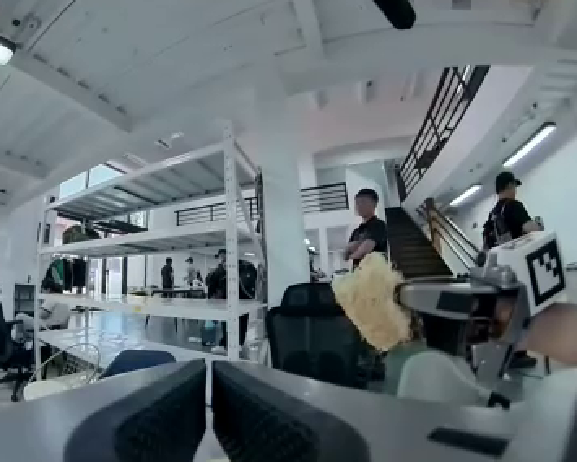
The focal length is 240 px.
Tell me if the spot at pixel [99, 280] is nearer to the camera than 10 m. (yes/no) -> yes
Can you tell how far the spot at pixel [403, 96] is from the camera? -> From the viewpoint of this photo, the spot at pixel [403, 96] is 7.21 m away.
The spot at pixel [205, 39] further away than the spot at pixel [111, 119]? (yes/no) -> no
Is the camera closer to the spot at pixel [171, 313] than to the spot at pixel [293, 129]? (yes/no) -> yes
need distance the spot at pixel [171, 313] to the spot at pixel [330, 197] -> Going straight from the spot at pixel [171, 313] to the spot at pixel [330, 197] covers 6.98 m.
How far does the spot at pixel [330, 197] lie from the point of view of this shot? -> Measured from the camera, the spot at pixel [330, 197] is 7.68 m away.
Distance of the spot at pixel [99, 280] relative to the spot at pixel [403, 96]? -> Measured point to point, the spot at pixel [403, 96] and the spot at pixel [99, 280] are 10.41 m apart.
